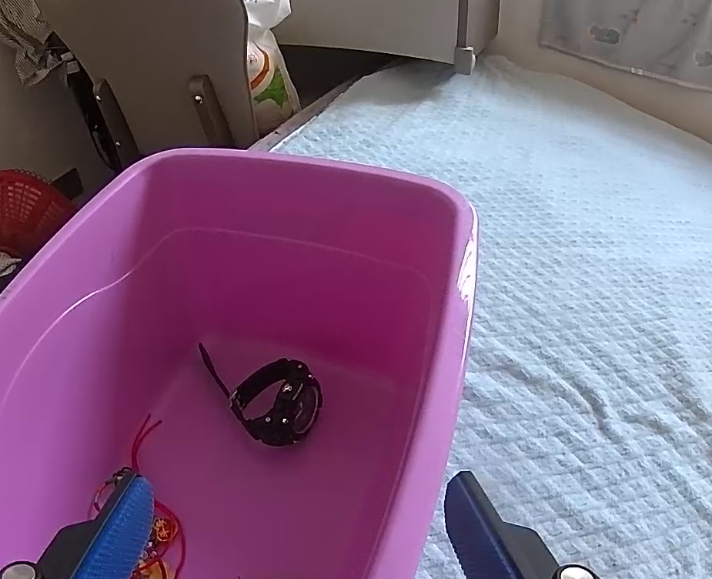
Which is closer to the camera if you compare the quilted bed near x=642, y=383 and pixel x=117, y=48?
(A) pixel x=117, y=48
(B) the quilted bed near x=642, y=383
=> (B)
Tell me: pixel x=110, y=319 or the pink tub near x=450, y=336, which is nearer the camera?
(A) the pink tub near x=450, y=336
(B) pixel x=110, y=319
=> (A)
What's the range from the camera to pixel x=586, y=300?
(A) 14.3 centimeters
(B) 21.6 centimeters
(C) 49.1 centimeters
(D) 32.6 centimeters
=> (C)
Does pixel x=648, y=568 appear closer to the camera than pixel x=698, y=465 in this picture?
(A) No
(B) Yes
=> (B)
